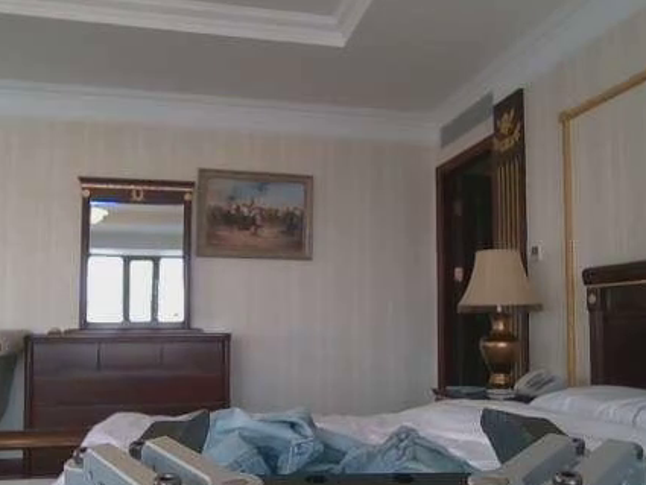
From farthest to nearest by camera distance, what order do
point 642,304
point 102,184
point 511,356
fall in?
1. point 102,184
2. point 511,356
3. point 642,304

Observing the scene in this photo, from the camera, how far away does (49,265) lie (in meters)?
3.819

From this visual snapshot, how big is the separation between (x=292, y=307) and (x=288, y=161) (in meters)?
1.036

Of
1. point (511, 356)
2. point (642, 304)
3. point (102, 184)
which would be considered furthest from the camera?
point (102, 184)

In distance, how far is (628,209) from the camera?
260.7cm

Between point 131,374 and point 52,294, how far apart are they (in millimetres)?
854

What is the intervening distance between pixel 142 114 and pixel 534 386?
2.987 m

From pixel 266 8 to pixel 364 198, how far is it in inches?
62.42

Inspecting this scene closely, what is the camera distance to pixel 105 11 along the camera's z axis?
311.6 cm

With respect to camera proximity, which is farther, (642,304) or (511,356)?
(511,356)

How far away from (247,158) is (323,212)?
0.652 metres

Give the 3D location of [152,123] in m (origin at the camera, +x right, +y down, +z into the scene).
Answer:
(-1.152, -0.798, 4.100)

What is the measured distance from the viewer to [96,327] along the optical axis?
12.481 feet

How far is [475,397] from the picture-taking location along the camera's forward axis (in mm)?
2870

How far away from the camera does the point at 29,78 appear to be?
12.408 ft

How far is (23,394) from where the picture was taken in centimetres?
356.0

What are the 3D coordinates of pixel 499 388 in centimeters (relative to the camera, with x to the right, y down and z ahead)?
(90.7, 75.2, 304.9)

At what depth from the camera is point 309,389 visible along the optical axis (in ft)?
13.587

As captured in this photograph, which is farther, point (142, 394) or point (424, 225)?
point (424, 225)

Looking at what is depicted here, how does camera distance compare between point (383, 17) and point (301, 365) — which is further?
point (301, 365)

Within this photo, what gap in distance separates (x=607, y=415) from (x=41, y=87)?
372.5cm

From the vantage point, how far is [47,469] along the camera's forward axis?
327.3 centimetres

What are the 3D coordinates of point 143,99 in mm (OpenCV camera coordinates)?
(-1205, -955, 4076)
